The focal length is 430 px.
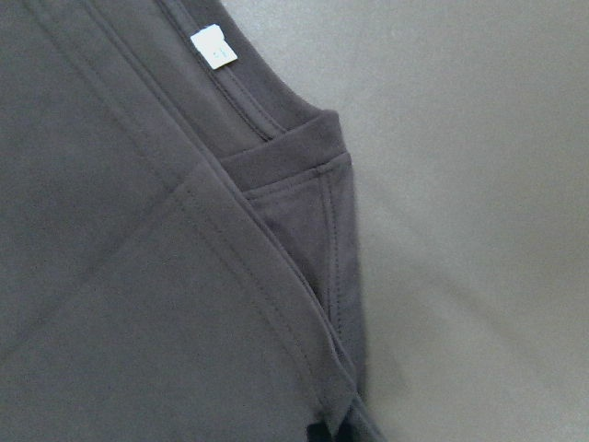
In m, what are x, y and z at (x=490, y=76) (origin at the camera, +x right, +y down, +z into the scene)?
(0.082, -0.060, 0.180)

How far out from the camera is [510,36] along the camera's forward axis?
0.18m

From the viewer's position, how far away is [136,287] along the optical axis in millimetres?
179

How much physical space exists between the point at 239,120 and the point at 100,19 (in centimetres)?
8.0

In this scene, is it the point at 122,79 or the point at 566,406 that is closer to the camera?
the point at 566,406

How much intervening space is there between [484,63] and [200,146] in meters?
0.13

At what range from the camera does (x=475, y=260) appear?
0.17 meters

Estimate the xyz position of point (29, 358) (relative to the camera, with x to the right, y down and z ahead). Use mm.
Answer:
(-113, 59, 180)

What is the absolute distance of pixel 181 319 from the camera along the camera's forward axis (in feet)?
0.58

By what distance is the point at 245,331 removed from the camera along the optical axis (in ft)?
0.57

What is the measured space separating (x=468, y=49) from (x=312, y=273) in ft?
0.38

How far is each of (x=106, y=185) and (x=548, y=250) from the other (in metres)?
0.19

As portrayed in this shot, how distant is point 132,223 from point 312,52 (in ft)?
0.35

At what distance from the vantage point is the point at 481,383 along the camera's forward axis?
0.556 ft

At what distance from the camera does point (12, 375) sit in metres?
0.18

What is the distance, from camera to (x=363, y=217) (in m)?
0.18

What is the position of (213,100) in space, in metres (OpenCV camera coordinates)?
(-0.035, -0.052, 0.185)

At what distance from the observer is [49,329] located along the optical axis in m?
0.18

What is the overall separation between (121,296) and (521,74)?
193mm
